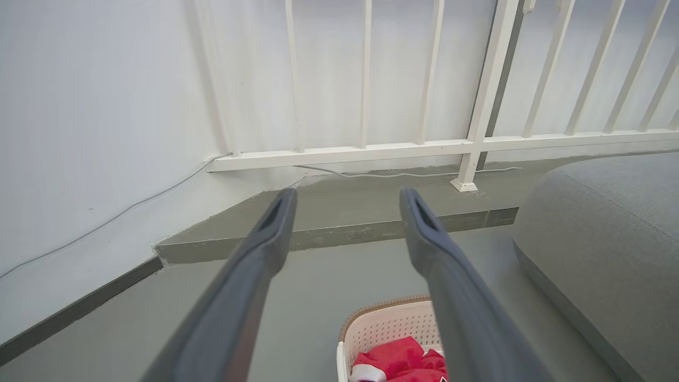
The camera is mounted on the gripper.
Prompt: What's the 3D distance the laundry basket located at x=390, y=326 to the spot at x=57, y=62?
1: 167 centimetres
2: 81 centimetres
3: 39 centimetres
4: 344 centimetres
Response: 2

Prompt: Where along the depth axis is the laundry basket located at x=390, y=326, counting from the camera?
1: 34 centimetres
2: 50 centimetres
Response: 2

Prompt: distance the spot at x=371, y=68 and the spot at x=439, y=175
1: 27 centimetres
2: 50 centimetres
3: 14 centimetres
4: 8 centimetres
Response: 2

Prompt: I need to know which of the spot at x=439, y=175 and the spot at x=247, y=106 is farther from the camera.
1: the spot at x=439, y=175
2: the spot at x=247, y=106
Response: 1

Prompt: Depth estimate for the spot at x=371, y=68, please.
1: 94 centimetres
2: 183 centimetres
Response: 1

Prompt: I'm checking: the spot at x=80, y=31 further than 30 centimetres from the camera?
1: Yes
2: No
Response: 1

